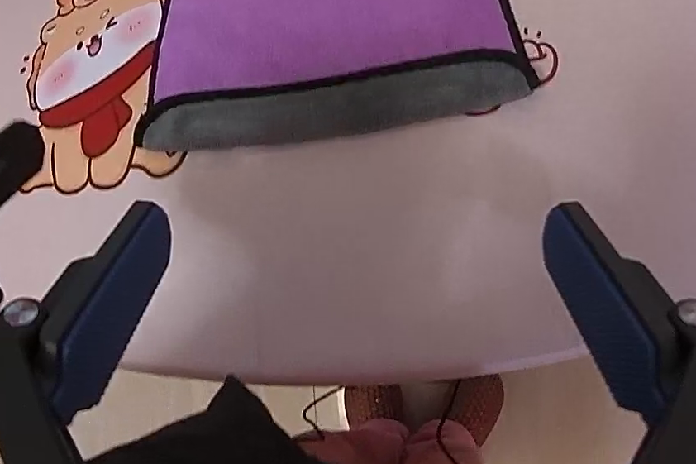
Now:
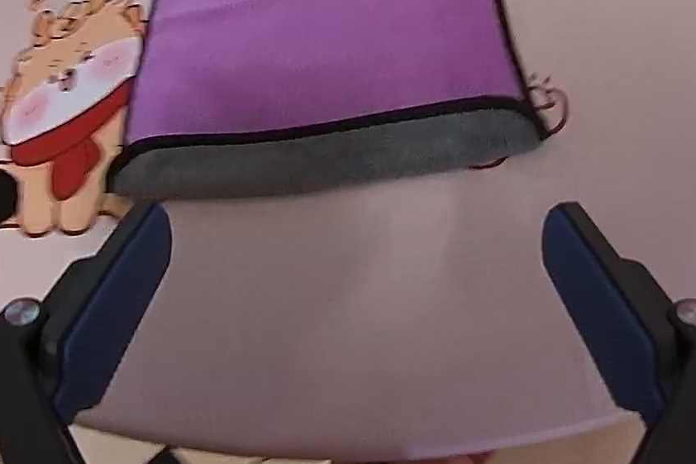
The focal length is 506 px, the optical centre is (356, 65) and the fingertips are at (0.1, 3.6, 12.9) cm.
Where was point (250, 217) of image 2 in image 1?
[270, 163]
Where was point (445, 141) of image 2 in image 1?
[444, 89]
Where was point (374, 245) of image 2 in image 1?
[382, 186]
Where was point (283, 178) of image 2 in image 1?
[299, 127]
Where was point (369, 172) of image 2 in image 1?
[376, 119]
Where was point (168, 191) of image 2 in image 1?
[194, 143]
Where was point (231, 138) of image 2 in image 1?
[250, 92]
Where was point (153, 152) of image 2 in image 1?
[179, 108]
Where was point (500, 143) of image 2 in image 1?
[494, 91]
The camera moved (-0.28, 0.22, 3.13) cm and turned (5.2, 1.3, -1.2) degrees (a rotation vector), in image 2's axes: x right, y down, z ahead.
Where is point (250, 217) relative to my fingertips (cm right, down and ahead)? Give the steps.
Match in image 1: (270, 163)
Lens distortion: small
Without the rotation = (270, 163) rotated by (-5.2, -1.3, 1.2) degrees = (254, 210)
Parallax in y = 210 - 217 = -7 px, too small to triangulate
Depth by eye ≈ 30.7 cm
Right of the camera ≈ -6.8 cm
Down from the camera ≈ 9.7 cm
From the fingertips = (right, down, depth) - fingertips = (-6.8, 9.7, 30.7) - (0.1, 3.6, 12.9) = (-6.9, 6.1, 17.8) cm
Between the fingers? no
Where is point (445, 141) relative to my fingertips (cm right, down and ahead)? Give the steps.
Match in image 1: (444, 89)
Lens distortion: small
Without the rotation = (444, 89) rotated by (-5.2, -1.3, 1.2) degrees = (432, 137)
Parallax in x = 432 - 445 = -13 px
Pixels from centre = 432 - 356 = 76 px
Depth = (focal length · move right - pixels from centre · move ahead) / parallax = (506 · (-0.28) - 76 · 3.13) / (-13) = (-141.68 - 237.88) / (-13) = -379.56 / (-13) = 29.2 cm
Right of the camera = (x - centre x) · depth / focal length = (445 - 356) · 29.2 / 506 = 5.1 cm
Down from the camera = (y - centre y) · depth / focal length = (141 - 65) · 29.2 / 506 = 4.4 cm
From the fingertips = (right, down, depth) - fingertips = (5.1, 4.4, 29.2) - (0.1, 3.6, 12.9) = (5.0, 0.8, 16.3) cm
Between the fingers? no
